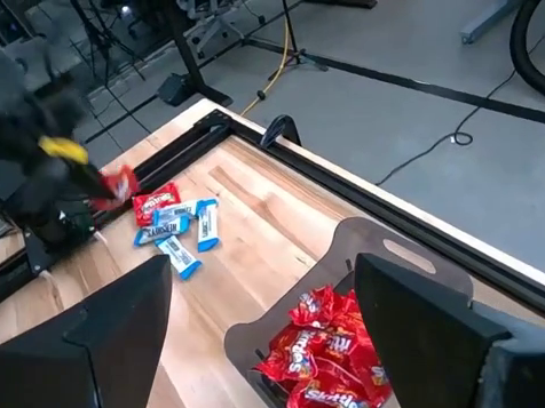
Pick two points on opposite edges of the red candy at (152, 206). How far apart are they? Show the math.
Physical size ≈ 7.8 cm
Endpoints: (136, 213), (178, 196)
Size in pixels = √((178 - 136)² + (213 - 196)²) = 45 px
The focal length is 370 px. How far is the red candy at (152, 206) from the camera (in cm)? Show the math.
Distance = focal length · physical size / size in pixels = 370 · 7.8 / 45 = 64.1 cm
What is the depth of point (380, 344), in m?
0.091
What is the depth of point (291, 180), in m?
0.580
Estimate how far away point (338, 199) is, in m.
0.521
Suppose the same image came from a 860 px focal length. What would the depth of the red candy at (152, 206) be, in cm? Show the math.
Distance = focal length · physical size / size in pixels = 860 · 7.8 / 45 = 149.1 cm
